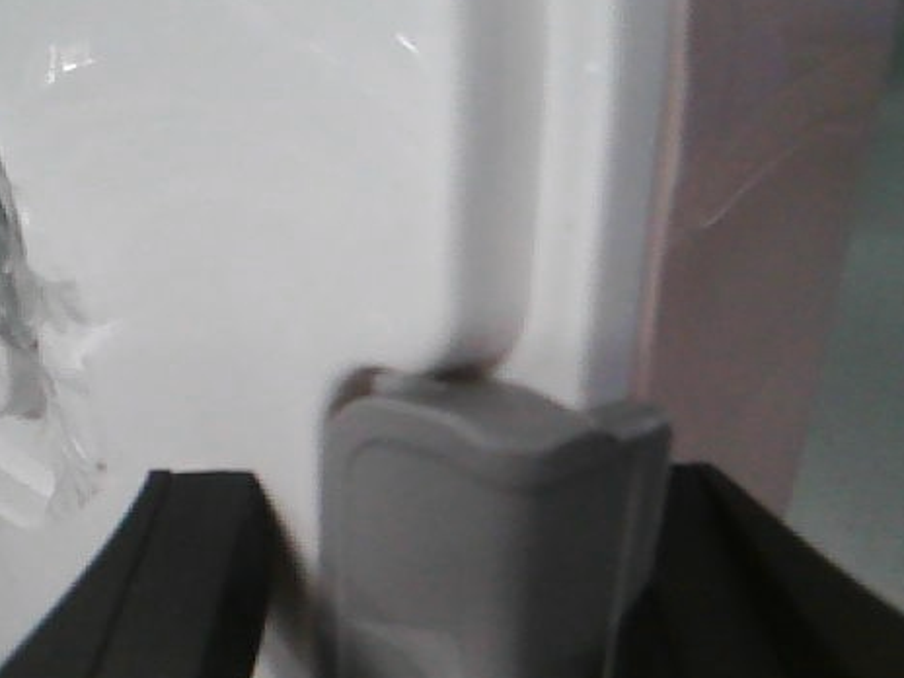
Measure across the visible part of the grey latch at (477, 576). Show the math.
True size: about 3.3 cm
Opposite edges: (322, 571), (643, 582)
Apparent size = sqrt((643 - 322)^2 + (582 - 571)^2) = 321 px
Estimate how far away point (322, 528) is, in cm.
10.4
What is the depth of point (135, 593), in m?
0.087
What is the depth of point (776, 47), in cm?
10.4
